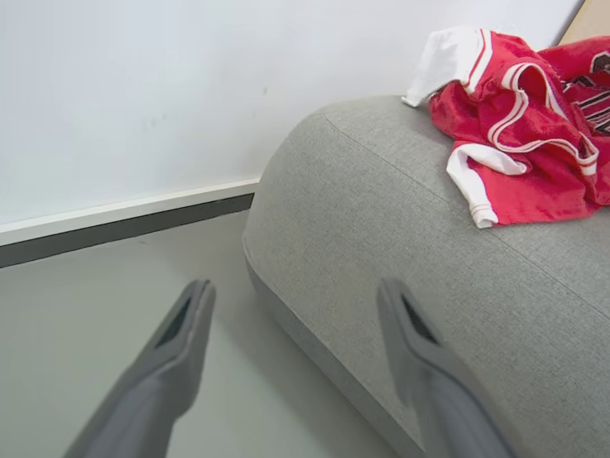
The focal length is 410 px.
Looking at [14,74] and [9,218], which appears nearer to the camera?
[14,74]

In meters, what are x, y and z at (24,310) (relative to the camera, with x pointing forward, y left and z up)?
(0.499, 0.367, -0.106)

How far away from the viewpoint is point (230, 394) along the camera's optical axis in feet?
1.654

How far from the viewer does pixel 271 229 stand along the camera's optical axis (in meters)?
0.501

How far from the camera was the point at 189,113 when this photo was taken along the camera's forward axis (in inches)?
24.28

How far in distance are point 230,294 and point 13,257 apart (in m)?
0.314

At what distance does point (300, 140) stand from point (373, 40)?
1.470ft

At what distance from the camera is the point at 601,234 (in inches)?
14.35

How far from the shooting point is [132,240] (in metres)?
0.667

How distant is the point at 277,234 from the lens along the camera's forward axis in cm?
49.6

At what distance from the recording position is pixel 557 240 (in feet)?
1.155

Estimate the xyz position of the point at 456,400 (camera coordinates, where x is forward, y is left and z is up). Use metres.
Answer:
(0.069, -0.026, -0.030)

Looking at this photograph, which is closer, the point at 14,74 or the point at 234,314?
the point at 14,74

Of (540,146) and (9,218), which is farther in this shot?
(9,218)

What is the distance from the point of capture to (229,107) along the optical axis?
0.664 meters

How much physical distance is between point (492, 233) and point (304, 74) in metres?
0.498

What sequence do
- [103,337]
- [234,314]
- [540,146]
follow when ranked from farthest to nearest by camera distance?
[234,314], [103,337], [540,146]

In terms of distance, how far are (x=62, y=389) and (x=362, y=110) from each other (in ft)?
1.549

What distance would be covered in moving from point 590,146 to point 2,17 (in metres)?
0.585

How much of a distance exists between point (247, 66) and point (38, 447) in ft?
1.888

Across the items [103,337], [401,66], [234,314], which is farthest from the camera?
[401,66]

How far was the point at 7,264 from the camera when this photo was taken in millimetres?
538

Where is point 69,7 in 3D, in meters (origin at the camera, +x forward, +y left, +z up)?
(0.431, 0.252, 0.238)
